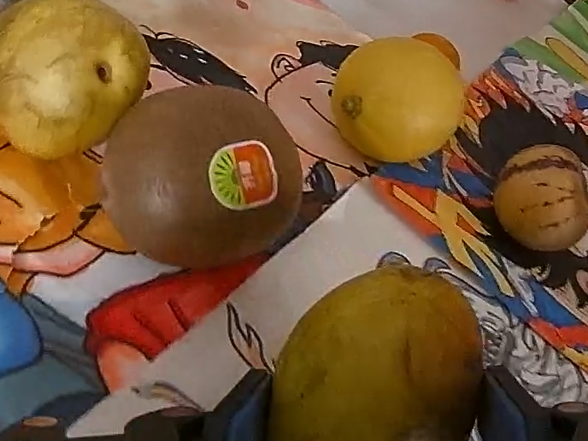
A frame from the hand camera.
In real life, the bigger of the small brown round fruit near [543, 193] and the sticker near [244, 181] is the small brown round fruit.
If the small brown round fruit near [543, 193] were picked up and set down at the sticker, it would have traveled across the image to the left.
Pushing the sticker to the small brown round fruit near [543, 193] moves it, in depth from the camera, farther
